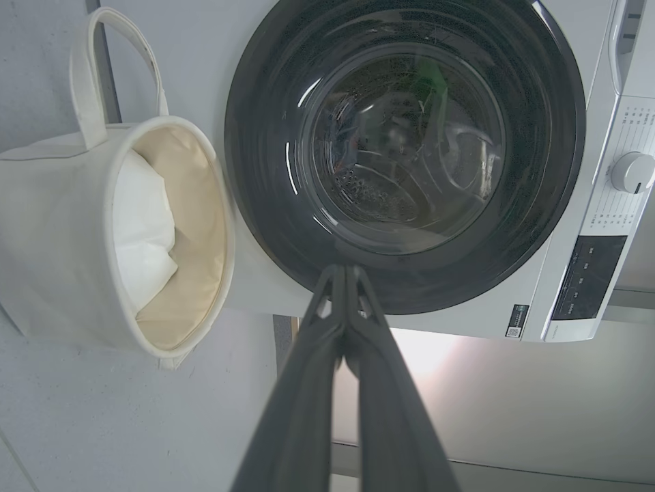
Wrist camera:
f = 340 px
**Estimate the distance between the camera and the white dial @ [632, 171].**
Approximately 40.6 cm

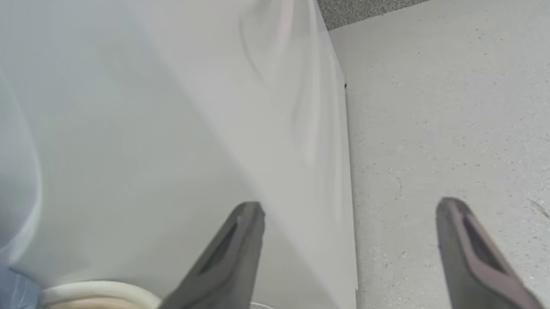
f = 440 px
**Estimate the distance between the camera and the surface at [191, 168].**
Approximately 27.5 cm

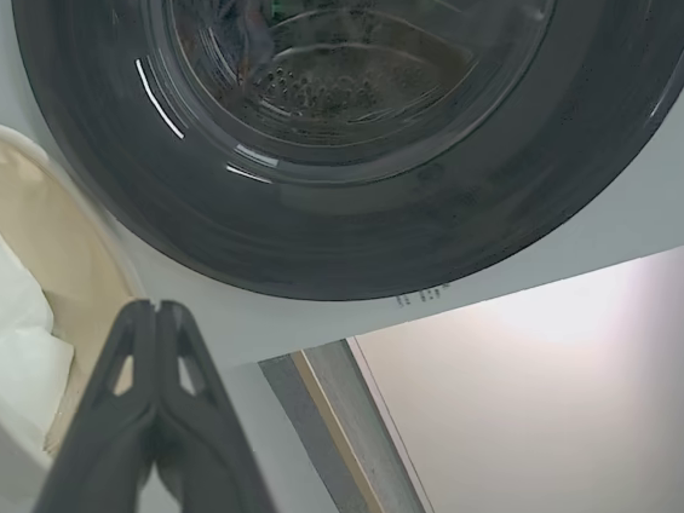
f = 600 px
**Estimate the distance between the camera and the surface at [337, 421].**
Approximately 154.3 cm

